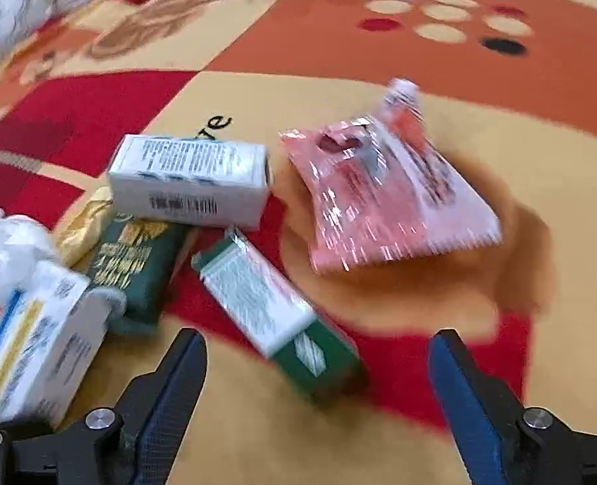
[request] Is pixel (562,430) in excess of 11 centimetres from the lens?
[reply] No.
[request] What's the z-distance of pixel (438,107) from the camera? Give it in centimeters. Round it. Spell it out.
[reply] Twenty-two centimetres.
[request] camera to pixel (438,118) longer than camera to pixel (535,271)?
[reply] Yes.
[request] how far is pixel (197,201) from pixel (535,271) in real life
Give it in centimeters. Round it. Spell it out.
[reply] Fifteen centimetres.
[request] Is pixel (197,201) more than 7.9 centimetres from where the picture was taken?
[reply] Yes.
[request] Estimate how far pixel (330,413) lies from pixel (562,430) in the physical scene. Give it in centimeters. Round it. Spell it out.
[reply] Eight centimetres.
